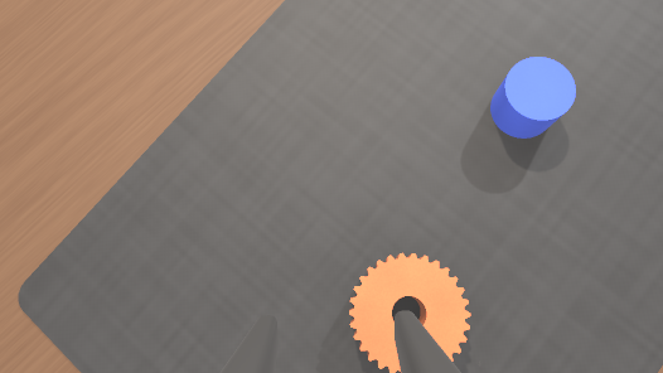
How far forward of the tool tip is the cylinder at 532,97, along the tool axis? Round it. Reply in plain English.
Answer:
5 cm.
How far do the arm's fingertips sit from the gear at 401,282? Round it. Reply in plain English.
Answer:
Around 3 cm, I'd say.
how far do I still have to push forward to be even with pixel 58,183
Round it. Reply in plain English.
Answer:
7 cm in the pointing direction.
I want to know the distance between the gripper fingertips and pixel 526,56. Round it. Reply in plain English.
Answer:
I estimate 15 cm.
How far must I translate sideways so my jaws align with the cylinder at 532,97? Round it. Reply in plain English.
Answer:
That's 8 cm to the right.
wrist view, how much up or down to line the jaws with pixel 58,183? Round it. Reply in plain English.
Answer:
Jog 3 cm up.
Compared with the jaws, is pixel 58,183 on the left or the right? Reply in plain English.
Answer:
Left, judging by the image.
